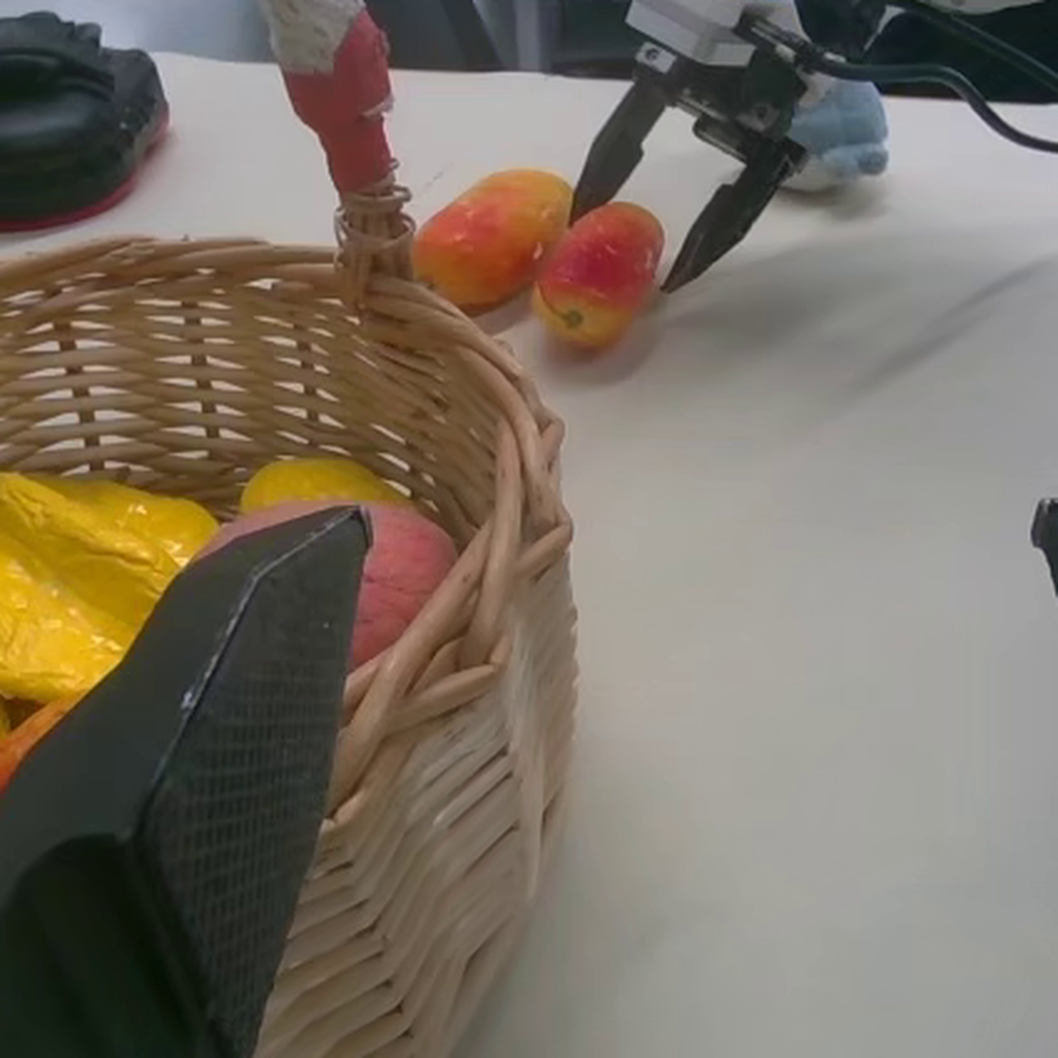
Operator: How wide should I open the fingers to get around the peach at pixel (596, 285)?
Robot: I'd estimate 4.4 centimeters.
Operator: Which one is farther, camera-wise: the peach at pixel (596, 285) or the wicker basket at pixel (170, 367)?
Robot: The peach, it's more distant.
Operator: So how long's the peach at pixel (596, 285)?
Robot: About 6.5 centimeters, I think.
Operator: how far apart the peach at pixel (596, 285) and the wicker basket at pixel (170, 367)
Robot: About 17.9 centimeters.
